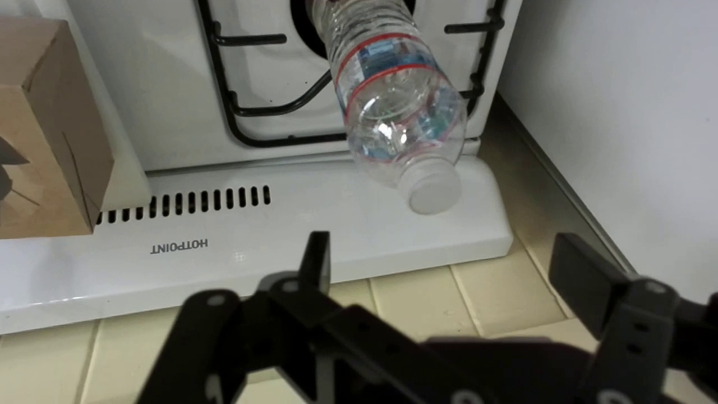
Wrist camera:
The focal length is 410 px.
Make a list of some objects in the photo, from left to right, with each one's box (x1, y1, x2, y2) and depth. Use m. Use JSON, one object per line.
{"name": "brown cardboard box", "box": [0, 16, 113, 238], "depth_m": 0.222}
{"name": "white plastic object", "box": [25, 0, 151, 209], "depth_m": 0.337}
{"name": "black stove grate", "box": [196, 0, 505, 148], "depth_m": 0.300}
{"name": "clear plastic bottle", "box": [307, 0, 467, 214], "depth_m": 0.210}

